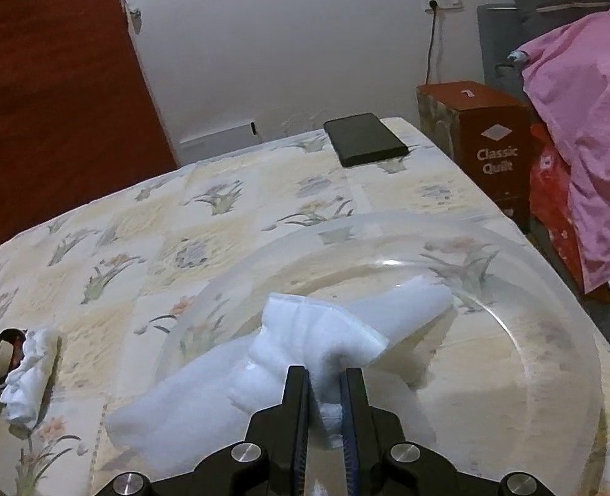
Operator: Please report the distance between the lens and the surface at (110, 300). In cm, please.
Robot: 32.1
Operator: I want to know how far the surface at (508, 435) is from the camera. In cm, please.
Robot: 14.9
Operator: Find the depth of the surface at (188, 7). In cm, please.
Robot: 146.6
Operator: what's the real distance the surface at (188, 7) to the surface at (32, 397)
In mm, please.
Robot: 1787
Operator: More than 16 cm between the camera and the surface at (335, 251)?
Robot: yep
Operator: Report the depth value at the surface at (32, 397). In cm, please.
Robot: 21.9
